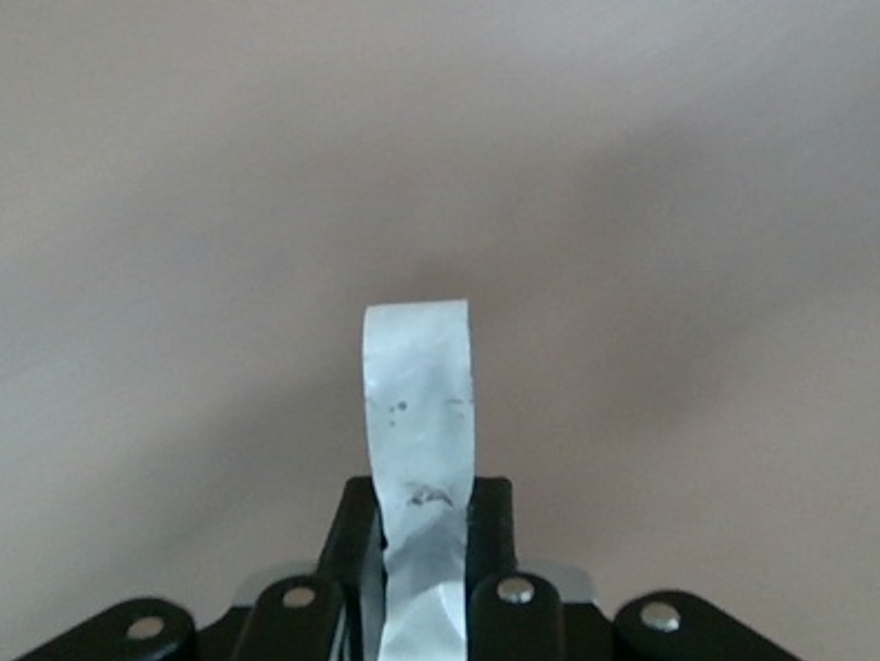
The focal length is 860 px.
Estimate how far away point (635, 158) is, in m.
0.210
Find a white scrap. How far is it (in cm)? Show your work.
Position in the image: (417, 398)
Endpoints: (380, 506), (468, 501)
Apparent size = sqrt((468 - 380)**2 + (506 - 501)**2) = 88 px
Real size ~ 1.6 cm
Distance from the camera = focal length * real size / apparent size = 860 * 1.6 / 88 = 15.6 cm
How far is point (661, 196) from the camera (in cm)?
21.1
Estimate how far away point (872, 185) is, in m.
0.208
